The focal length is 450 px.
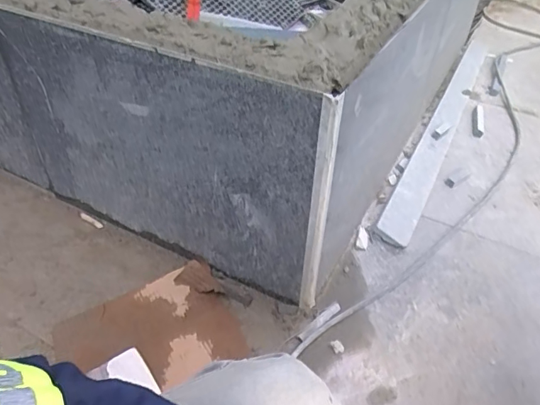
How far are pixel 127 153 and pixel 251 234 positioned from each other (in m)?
0.245

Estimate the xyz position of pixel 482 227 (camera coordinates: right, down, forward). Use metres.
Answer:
(0.444, 0.052, 0.946)

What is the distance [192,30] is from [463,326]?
0.644 m

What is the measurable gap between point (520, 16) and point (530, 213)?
4.607ft

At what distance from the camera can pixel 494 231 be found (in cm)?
93.7

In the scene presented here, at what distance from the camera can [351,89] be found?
530 mm

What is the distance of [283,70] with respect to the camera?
58.2 cm

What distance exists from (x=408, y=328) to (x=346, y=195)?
0.253 meters

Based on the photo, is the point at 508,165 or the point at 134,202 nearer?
the point at 134,202

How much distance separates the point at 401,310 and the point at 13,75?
0.788 meters

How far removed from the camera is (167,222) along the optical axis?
816 millimetres

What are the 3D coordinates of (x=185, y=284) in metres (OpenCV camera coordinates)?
(-0.147, 0.143, 0.789)

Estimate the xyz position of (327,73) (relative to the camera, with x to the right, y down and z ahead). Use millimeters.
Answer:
(72, -161, 563)

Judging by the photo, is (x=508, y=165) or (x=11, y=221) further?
(x=508, y=165)

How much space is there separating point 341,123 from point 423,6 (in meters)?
0.391

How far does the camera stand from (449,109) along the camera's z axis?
127.1 cm

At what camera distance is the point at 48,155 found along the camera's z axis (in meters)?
0.865

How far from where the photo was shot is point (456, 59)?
1.538 metres

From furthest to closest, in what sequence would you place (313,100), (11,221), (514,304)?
(11,221) > (514,304) > (313,100)

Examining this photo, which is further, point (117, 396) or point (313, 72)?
point (313, 72)

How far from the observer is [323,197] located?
59.2 centimetres

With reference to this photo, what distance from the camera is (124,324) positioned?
0.745m

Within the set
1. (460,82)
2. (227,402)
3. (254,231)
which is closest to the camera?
(227,402)
